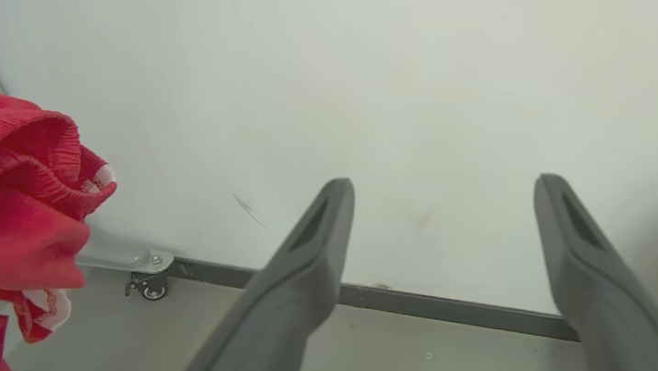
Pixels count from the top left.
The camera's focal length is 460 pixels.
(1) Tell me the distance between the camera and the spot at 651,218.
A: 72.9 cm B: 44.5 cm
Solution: B
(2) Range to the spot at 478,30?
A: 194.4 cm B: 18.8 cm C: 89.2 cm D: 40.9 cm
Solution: D
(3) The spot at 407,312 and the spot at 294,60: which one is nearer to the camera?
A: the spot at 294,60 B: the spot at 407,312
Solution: A
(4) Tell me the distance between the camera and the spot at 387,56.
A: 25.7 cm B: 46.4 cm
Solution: B
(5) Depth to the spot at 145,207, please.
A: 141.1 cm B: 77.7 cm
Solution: B
